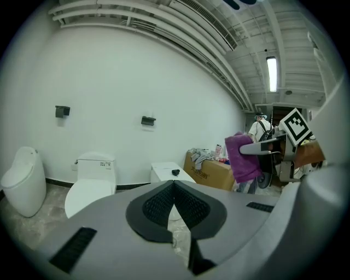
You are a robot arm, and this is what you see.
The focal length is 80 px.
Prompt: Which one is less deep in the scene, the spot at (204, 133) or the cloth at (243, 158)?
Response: the cloth at (243, 158)

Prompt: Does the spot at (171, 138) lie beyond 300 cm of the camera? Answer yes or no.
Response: no

